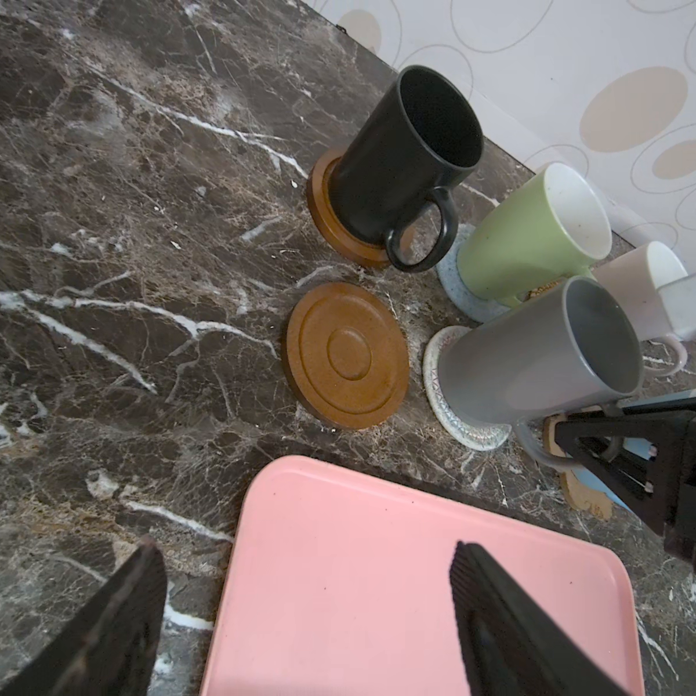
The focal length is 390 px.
### I'm aiming for the black mug: left or right from here?
right

### I'm aiming for the pink tray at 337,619: left or right from here?
right

### I'm aiming for the brown disc at 345,361: left or right from here?
right

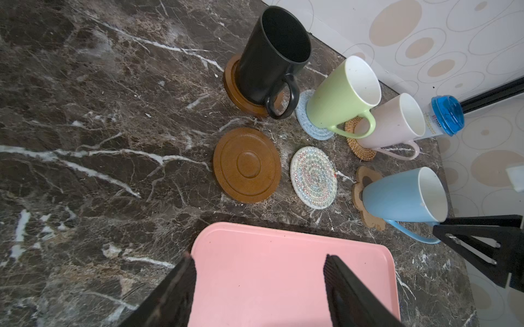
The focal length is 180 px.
### I'm aiming for the black mug: left or right from here?
right

### I'm aiming for the brown paw coaster at 366,175: left or right from here?
right

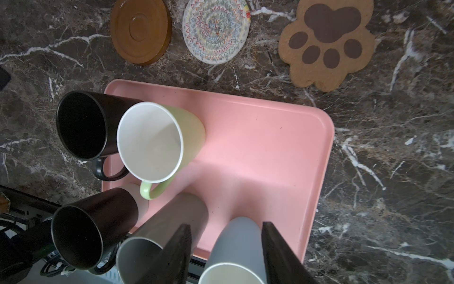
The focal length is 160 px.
### I'm aiming for the pale green mug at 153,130: left or right from here?
left

### I'm aiming for the pink tray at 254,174: left or right from here?
right

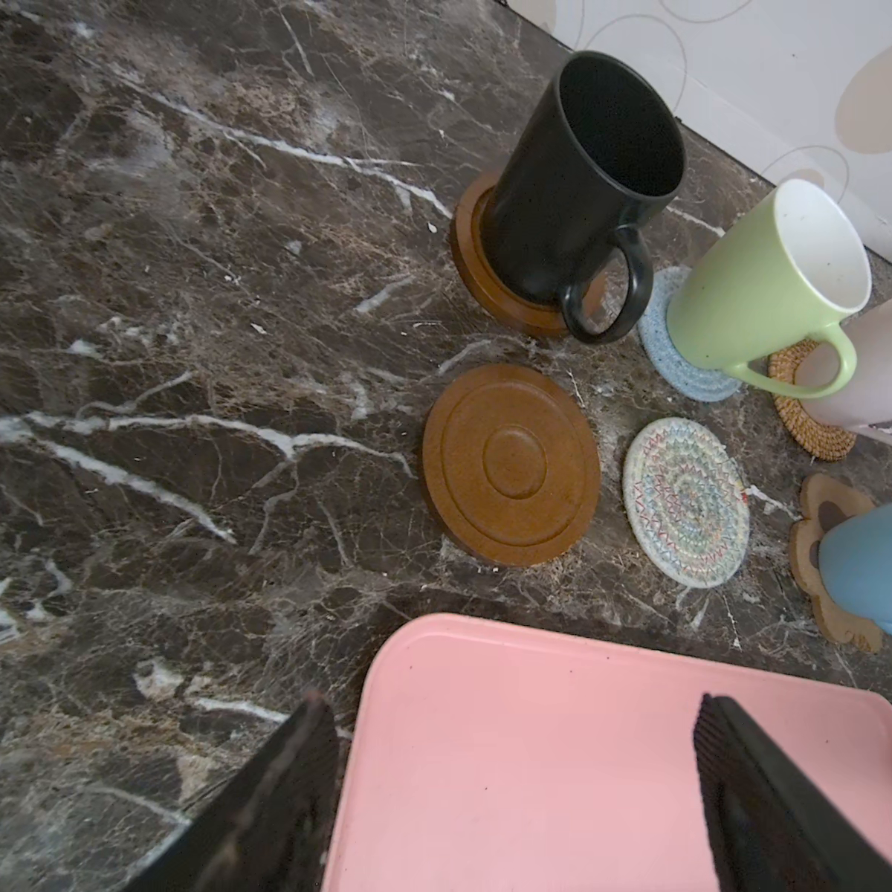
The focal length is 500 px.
### I'm aiming for the black mug: left or right from here?
right

### I'm aiming for the brown paw coaster at 831,503: left or right from here?
right

